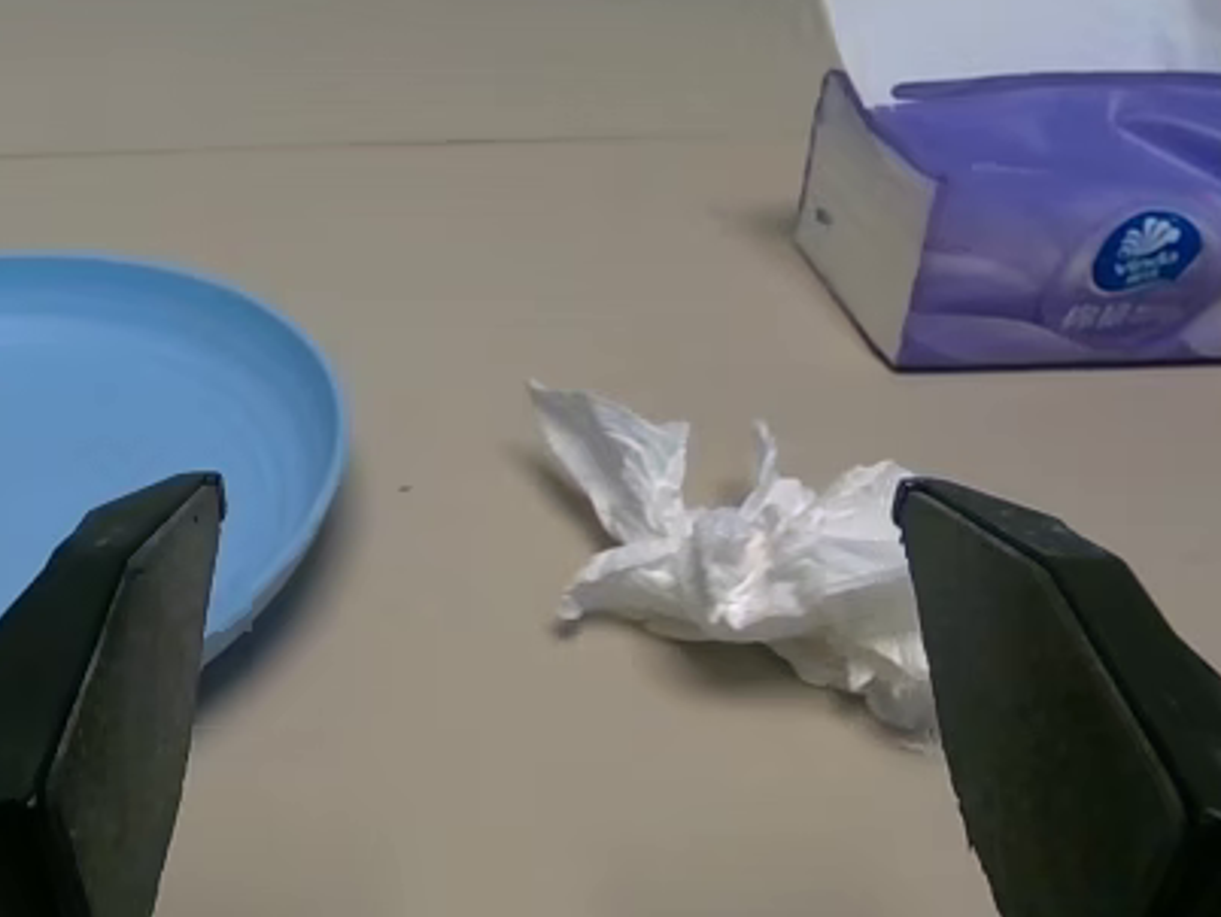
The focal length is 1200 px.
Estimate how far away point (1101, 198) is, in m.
0.300
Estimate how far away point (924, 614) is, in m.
0.111
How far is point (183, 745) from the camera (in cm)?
10.6
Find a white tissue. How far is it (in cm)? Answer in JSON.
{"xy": [794, 569], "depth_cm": 21.2}
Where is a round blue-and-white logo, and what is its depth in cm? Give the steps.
Location: (1152, 250)
Endpoints: (1095, 262), (1201, 235)
Apparent size = √((1201 − 1095)² + (262 − 235)²) = 109 px
Physical size ≈ 2.8 cm
Distance = focal length × physical size ÷ apparent size = 1200 × 2.8 ÷ 109 = 30.8 cm
